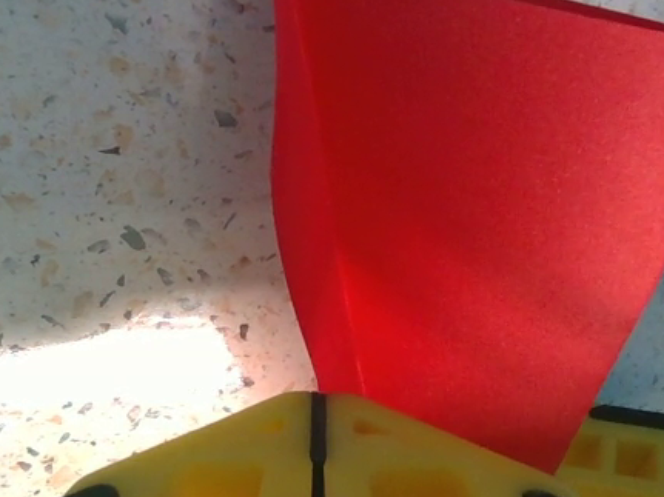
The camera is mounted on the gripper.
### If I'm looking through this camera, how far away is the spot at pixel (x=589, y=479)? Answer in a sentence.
From where the picture was taken, the spot at pixel (x=589, y=479) is about 12.8 centimeters away.

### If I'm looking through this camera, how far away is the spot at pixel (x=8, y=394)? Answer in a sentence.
From where the picture was taken, the spot at pixel (x=8, y=394) is about 10.6 centimeters away.

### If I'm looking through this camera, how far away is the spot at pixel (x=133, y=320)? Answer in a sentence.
From where the picture was taken, the spot at pixel (x=133, y=320) is about 11.0 centimeters away.

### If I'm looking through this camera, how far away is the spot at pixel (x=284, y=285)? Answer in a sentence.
From where the picture was taken, the spot at pixel (x=284, y=285) is about 12.0 centimeters away.

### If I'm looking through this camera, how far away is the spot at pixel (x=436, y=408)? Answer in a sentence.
From where the picture was taken, the spot at pixel (x=436, y=408) is about 11.2 centimeters away.

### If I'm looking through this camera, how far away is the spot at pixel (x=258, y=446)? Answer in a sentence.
From where the picture was taken, the spot at pixel (x=258, y=446) is about 7.3 centimeters away.

